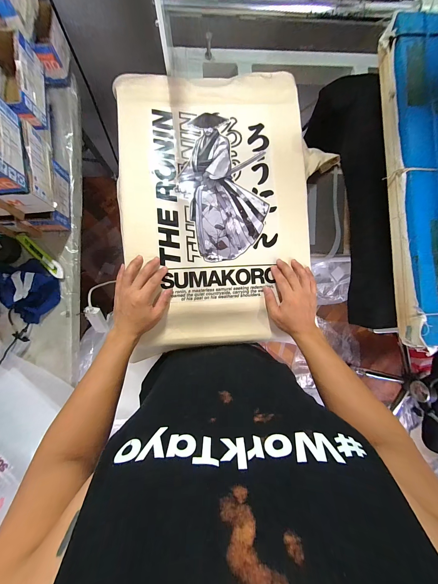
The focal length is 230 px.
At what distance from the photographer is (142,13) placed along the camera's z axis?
59.5cm

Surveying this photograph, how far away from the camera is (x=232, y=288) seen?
1.601 feet

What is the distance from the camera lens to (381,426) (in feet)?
1.086

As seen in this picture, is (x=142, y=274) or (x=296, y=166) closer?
(x=142, y=274)

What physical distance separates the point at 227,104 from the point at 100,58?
1.460ft

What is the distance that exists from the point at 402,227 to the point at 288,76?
44.4 centimetres

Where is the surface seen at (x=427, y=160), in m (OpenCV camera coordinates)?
(0.366, -0.232, 0.399)

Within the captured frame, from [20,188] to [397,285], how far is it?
0.745 metres

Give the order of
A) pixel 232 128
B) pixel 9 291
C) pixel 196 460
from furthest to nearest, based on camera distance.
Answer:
pixel 9 291 > pixel 232 128 > pixel 196 460

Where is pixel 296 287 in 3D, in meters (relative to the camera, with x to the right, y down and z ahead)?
(0.158, -0.008, 0.462)

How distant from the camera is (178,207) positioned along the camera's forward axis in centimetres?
48.9

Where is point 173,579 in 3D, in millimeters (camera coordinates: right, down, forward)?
(-34, 212, 167)

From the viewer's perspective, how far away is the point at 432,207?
1.305 feet

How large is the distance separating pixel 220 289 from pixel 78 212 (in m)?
0.476

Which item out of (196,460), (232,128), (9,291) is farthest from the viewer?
(9,291)

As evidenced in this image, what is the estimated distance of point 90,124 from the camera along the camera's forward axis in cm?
84.9

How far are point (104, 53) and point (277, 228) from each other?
70.2cm

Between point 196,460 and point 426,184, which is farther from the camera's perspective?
point 426,184

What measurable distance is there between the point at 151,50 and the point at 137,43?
3.8 cm

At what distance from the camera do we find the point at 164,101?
50.1 centimetres

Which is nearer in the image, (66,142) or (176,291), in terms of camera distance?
(176,291)

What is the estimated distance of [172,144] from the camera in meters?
0.492

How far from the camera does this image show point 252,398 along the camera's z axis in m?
0.291
